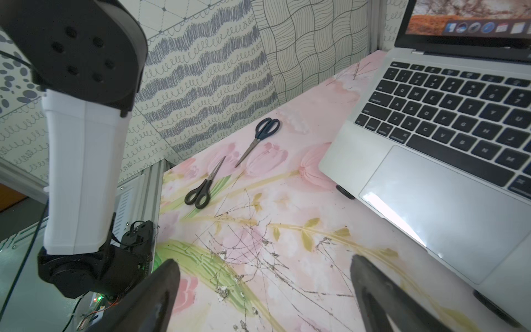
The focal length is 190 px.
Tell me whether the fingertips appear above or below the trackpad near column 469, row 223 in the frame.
below

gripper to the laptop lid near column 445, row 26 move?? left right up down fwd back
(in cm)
right: 23.4 cm / up: 12.7 cm / forward: 22.6 cm

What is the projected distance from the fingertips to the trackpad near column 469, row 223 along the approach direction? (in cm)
around 9.0 cm

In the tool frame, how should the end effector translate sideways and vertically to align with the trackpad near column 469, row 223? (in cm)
right: 22.0 cm / down: 5.6 cm

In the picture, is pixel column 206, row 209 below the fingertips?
no

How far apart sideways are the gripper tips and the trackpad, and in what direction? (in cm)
right: 22.0 cm

